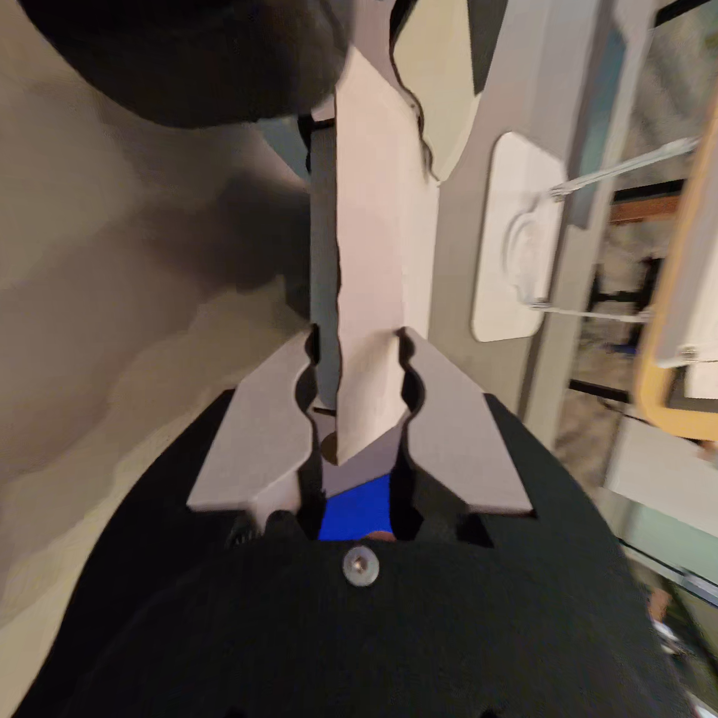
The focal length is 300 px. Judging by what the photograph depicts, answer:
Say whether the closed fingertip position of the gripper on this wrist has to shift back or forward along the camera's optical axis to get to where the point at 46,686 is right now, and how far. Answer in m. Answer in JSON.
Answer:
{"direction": "back", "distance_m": 0.112}

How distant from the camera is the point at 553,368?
52.8cm

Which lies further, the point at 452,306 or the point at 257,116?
the point at 452,306

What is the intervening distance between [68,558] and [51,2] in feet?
0.817

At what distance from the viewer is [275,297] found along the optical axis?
0.216 metres

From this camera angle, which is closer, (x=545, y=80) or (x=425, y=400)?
(x=425, y=400)

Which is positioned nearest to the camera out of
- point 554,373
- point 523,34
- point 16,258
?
point 16,258

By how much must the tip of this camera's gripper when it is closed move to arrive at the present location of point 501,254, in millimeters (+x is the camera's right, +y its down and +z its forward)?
(168, -110, 205)

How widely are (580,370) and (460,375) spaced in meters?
3.119

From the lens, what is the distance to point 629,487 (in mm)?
3714

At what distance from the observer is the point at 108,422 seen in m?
0.174

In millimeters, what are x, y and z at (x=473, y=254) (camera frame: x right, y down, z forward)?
(127, -116, 335)

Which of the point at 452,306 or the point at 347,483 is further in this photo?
the point at 452,306

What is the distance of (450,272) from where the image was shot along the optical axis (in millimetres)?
319

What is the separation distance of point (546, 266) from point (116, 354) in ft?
1.618

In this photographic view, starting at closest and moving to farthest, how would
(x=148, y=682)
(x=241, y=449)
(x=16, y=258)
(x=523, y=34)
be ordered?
(x=148, y=682) → (x=241, y=449) → (x=16, y=258) → (x=523, y=34)

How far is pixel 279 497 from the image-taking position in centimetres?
6.6

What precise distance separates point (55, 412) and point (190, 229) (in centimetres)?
12.3

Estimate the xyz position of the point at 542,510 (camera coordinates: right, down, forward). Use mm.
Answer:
(38, 31, 62)

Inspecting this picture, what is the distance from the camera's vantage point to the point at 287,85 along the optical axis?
0.128 ft

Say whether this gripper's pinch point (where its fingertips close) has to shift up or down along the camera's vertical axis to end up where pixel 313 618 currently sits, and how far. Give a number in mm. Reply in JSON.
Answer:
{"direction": "down", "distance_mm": 53}

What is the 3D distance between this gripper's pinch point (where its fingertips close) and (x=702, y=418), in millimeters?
323

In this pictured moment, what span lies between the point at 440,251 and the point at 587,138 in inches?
13.33

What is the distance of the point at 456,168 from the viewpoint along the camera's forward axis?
0.958 ft

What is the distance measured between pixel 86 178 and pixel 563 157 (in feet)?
1.671

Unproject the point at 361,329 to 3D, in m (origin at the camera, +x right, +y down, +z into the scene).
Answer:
(0.001, -0.013, 0.131)

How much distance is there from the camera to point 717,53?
109.33 inches
